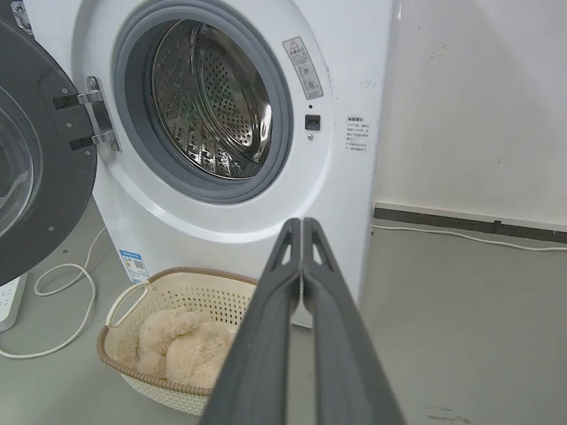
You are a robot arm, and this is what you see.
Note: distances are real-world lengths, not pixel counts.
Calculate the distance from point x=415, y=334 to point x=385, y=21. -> 0.621m
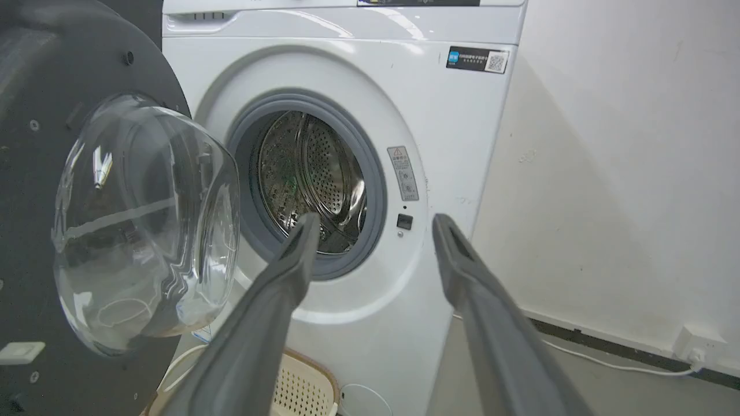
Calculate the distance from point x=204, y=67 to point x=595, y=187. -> 0.945m
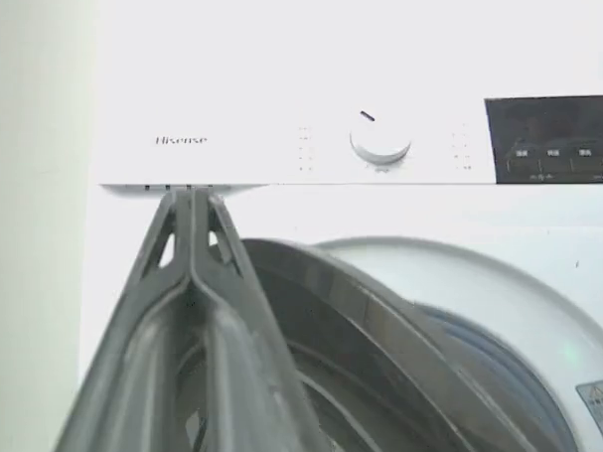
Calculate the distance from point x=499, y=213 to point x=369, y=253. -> 0.116m
